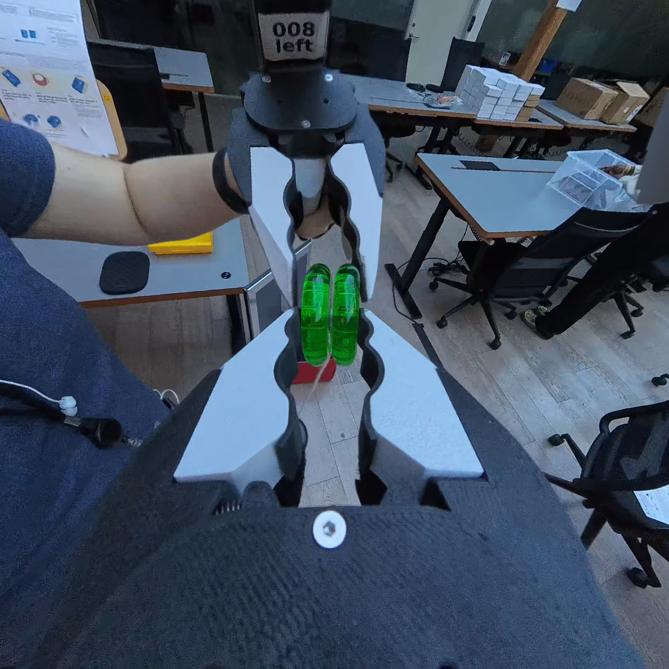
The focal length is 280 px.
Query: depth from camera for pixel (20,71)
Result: Somewhere near 0.87 meters.
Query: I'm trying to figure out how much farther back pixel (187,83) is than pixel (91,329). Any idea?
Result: It's 1.56 meters farther away.
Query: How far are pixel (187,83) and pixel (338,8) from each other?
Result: It's about 3.10 meters.
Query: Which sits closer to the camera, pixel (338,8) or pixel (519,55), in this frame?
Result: Closer: pixel (338,8)
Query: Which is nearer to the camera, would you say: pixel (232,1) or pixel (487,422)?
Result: That's pixel (487,422).
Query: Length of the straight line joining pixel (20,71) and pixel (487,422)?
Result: Looks like 1.54 meters.
